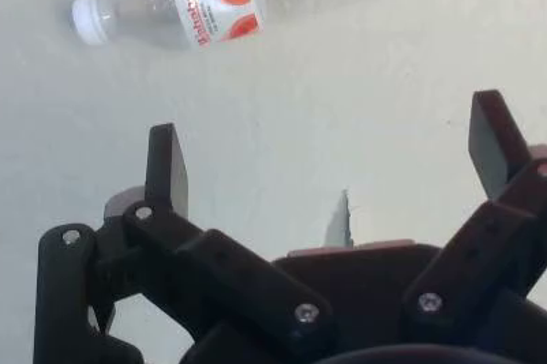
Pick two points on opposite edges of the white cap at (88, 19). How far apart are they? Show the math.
True size ≈ 2.7 cm
Endpoints: (74, 22), (113, 16)
Apparent size = √((113 − 74)² + (22 − 16)²) = 39 px
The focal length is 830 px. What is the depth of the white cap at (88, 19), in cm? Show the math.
Distance = focal length × true size ÷ apparent size = 830 × 2.7 ÷ 39 = 57.5 cm
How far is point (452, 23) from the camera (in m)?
0.591
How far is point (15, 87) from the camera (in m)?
0.631
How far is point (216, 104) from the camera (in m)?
0.639
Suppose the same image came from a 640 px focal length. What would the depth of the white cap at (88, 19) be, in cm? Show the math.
Distance = focal length × true size ÷ apparent size = 640 × 2.7 ÷ 39 = 44.3 cm
